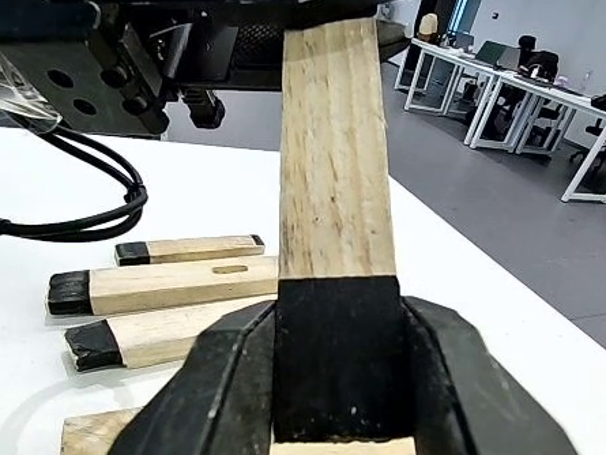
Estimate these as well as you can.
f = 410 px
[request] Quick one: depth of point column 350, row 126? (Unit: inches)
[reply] It's roughly 4.5 inches from the lens.
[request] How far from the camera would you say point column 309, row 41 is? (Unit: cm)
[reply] Somewhere near 12.9 centimeters.
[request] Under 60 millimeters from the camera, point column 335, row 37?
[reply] Nope.
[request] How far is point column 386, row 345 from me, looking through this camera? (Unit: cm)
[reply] Around 8.4 centimeters.
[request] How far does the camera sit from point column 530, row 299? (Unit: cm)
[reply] Roughly 46.4 centimeters from the viewpoint.
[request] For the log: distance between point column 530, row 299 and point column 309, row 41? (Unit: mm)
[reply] Around 451 millimeters, point to point.
